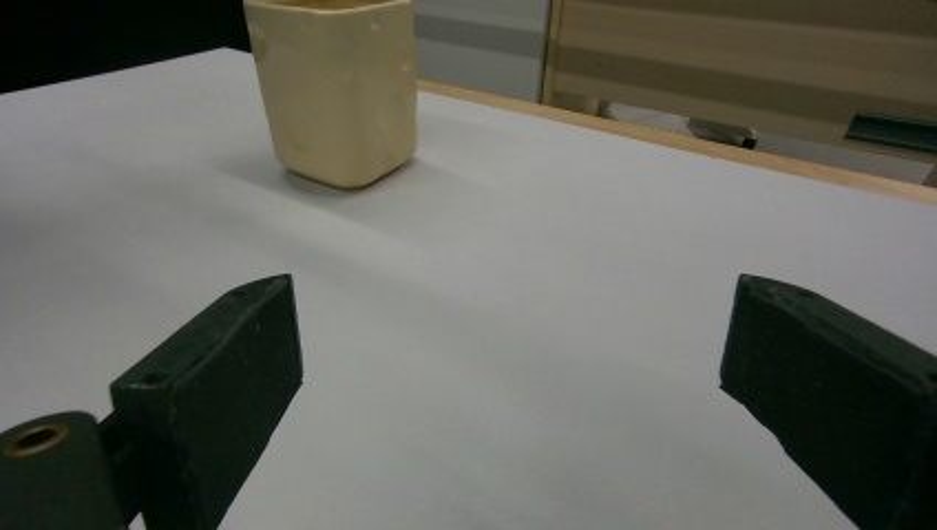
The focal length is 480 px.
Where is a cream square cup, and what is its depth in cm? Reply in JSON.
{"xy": [332, 47], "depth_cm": 26.2}
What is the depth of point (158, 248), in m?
0.264
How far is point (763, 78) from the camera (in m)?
1.209
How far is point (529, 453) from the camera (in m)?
0.169
